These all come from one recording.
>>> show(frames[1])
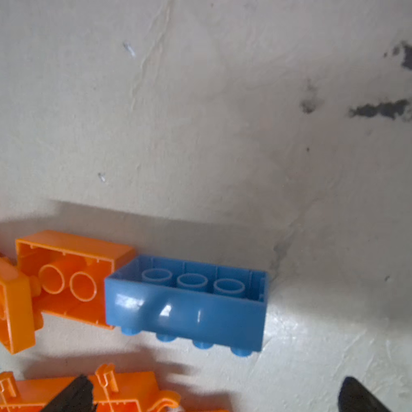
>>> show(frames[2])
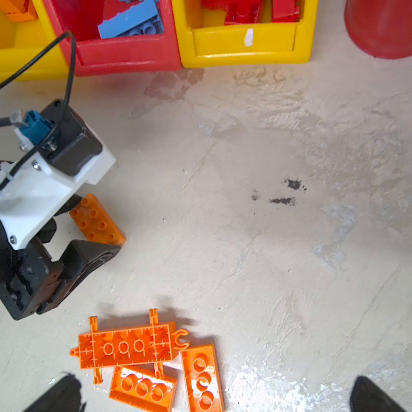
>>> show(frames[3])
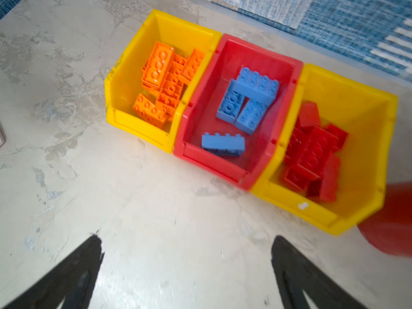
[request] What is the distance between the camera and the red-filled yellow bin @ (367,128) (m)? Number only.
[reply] 0.234
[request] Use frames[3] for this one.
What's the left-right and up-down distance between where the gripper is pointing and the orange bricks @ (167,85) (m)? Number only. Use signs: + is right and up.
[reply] [-0.028, 0.050]
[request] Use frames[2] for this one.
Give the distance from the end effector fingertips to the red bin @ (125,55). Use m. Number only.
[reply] 0.298
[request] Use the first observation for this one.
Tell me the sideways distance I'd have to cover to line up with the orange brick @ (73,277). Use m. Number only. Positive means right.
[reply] -0.061
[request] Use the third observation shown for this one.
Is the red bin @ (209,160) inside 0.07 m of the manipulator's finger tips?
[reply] No.
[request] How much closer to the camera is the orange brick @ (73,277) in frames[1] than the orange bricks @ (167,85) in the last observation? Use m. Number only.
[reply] 0.162
